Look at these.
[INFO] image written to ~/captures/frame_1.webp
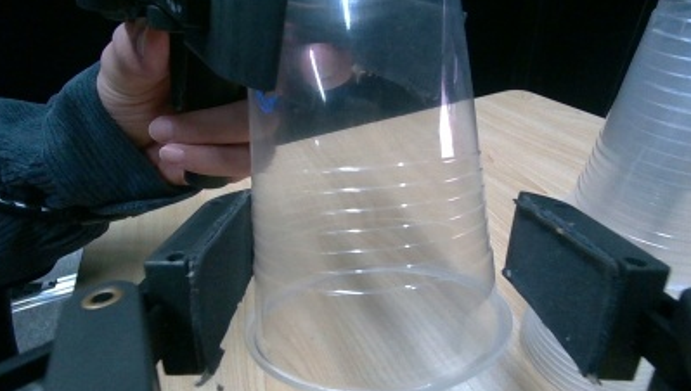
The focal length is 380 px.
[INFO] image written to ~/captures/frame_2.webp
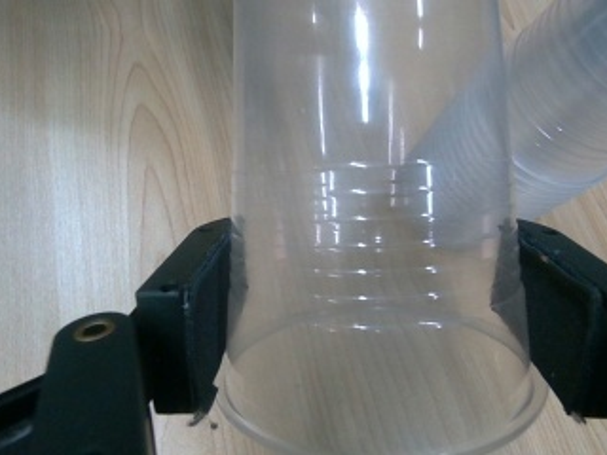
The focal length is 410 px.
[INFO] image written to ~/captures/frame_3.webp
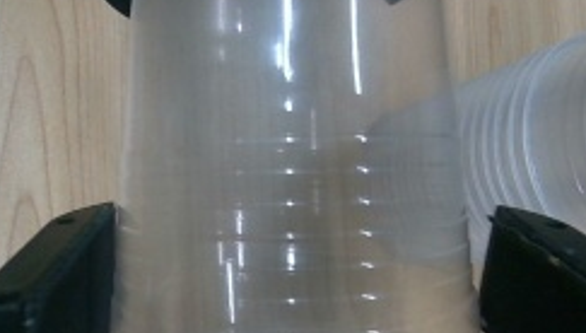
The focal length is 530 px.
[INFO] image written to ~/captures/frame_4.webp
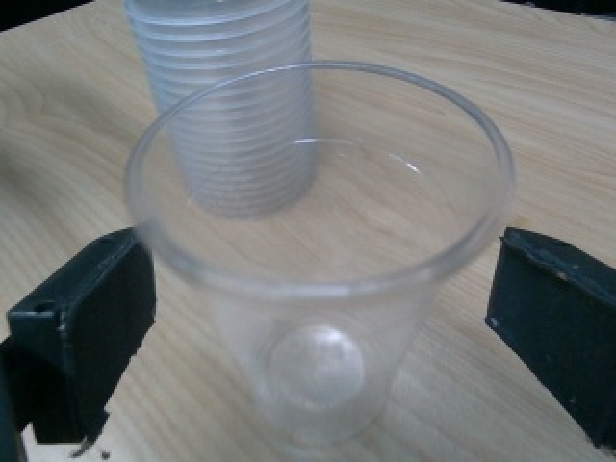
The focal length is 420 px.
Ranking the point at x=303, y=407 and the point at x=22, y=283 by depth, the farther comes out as the point at x=22, y=283.
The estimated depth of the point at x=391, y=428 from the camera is 5.2 inches.
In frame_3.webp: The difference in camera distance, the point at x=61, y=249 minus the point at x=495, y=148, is -3.5 inches.
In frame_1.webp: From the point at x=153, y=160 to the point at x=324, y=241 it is 6.4 inches.
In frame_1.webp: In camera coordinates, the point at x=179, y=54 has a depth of 5.5 inches.
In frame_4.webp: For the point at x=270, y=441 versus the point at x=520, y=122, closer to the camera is the point at x=270, y=441.
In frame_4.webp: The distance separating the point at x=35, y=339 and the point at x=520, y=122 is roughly 10.2 inches.
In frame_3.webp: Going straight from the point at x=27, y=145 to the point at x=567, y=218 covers 6.8 inches.
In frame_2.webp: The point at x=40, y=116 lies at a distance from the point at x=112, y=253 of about 3.4 inches.
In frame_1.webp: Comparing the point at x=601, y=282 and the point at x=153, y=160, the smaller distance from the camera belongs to the point at x=601, y=282.
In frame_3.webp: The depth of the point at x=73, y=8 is 7.6 inches.
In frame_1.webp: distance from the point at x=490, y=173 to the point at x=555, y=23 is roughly 45.2 inches
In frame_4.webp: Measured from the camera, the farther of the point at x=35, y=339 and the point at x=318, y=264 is the point at x=318, y=264.
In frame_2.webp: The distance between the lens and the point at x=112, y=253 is 8.1 inches.
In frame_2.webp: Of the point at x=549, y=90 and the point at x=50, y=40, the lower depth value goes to the point at x=549, y=90.
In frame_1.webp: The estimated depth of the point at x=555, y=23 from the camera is 48.7 inches.
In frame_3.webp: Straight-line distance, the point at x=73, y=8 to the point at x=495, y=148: 6.1 inches.
